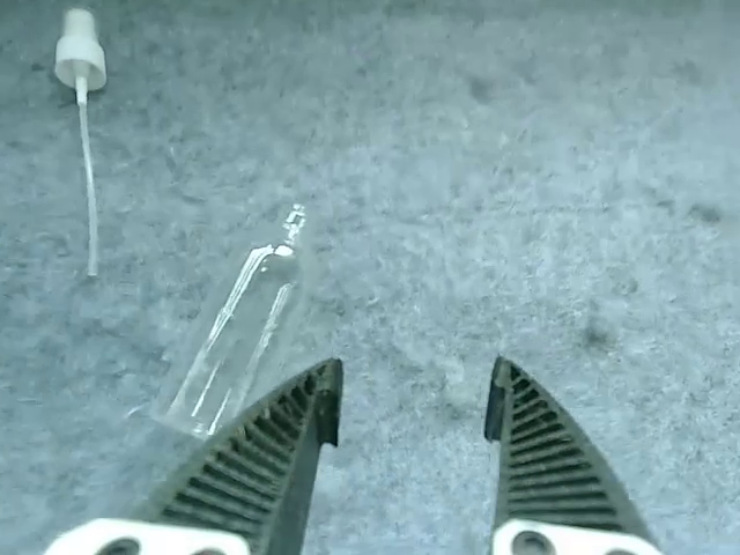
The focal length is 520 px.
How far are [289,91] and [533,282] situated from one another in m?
0.17

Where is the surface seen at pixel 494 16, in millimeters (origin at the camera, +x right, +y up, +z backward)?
(69, 163, -327)

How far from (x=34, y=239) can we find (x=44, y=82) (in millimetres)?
88

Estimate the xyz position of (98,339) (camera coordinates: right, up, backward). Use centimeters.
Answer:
(-13.1, -2.8, -24.1)

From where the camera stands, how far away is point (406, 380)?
9.95 inches

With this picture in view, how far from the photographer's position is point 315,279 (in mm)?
261

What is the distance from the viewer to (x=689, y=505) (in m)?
0.25

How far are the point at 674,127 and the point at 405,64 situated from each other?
0.17 metres

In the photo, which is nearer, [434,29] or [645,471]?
[645,471]

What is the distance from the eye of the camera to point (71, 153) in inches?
10.40

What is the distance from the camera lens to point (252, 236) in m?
0.26

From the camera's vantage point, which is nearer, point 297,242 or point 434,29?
point 297,242

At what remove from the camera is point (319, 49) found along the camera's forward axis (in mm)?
303

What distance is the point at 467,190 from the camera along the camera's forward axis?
0.29 metres

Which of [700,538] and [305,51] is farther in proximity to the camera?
[305,51]

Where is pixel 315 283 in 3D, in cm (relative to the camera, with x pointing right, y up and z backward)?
(-3.4, -0.3, -26.0)

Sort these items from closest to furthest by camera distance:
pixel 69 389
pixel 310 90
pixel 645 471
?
pixel 69 389 → pixel 645 471 → pixel 310 90

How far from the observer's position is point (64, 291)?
0.24 meters

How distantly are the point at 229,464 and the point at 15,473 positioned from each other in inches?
7.46

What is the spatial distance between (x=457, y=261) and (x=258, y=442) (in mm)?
189

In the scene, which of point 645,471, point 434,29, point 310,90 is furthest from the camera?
point 434,29

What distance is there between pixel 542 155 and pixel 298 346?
0.18 metres

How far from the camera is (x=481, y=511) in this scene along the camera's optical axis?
0.24 m
